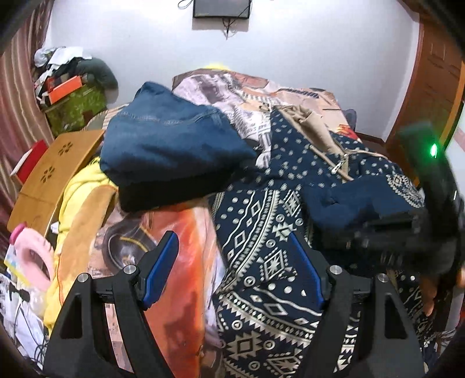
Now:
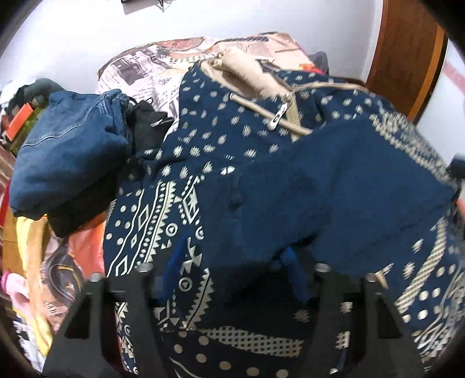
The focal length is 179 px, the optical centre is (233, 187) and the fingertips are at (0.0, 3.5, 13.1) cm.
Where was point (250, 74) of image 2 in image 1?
[324, 136]
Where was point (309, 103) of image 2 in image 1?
[354, 162]
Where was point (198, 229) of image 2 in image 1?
[297, 220]
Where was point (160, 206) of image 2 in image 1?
[269, 203]
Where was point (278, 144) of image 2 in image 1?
[336, 183]
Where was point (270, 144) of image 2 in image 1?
[332, 182]
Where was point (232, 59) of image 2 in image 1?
[315, 122]
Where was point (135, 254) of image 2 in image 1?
[252, 230]
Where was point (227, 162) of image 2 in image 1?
[310, 186]
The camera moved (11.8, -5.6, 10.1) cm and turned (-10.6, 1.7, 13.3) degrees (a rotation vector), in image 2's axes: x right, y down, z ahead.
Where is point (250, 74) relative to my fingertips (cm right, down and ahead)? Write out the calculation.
In image 1: (324, 136)
Lens distortion: too large to triangulate
Depth by eye ~ 19.6 cm
Right of the camera ~ 2.2 cm
Down from the camera ~ -14.4 cm
Offset = (right, down, depth) - fingertips = (2.2, -14.4, 19.6) - (0.0, 3.5, 13.1) = (2.2, -17.9, 6.5) cm
Between the fingers? no
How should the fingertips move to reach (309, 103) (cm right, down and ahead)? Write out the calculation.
In image 1: (354, 162)
Lens distortion: too large to triangulate
Depth by eye ~ 17.7 cm
Right of the camera ~ 8.7 cm
Down from the camera ~ -9.7 cm
Offset = (right, down, depth) - fingertips = (8.7, -9.7, 17.7) - (0.0, 3.5, 13.1) = (8.7, -13.2, 4.6) cm
Between the fingers? no
